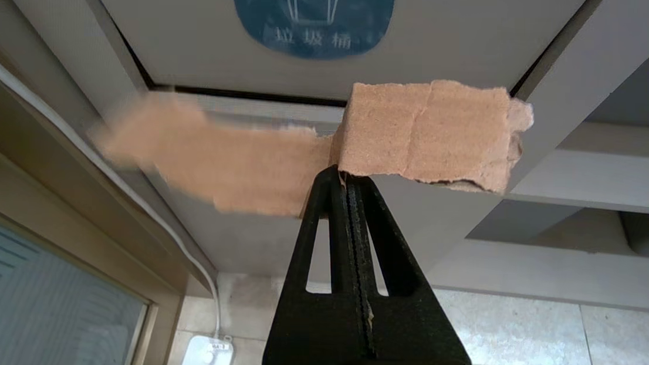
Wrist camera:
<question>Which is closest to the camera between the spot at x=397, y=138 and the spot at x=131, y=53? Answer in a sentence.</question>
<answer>The spot at x=397, y=138 is closest.</answer>
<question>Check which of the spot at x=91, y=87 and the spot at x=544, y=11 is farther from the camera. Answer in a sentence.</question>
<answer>The spot at x=91, y=87 is deeper.</answer>
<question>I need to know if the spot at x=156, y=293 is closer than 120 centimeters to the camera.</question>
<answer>yep</answer>
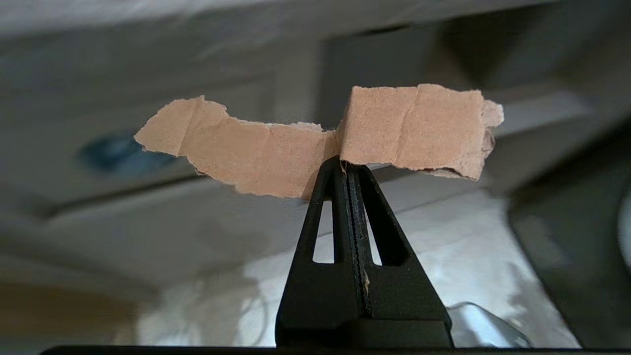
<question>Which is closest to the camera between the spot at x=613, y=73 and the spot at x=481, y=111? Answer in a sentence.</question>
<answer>The spot at x=481, y=111 is closest.</answer>
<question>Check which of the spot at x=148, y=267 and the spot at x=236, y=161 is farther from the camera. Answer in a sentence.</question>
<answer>The spot at x=148, y=267 is deeper.</answer>
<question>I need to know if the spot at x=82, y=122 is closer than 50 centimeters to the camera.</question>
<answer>yep</answer>
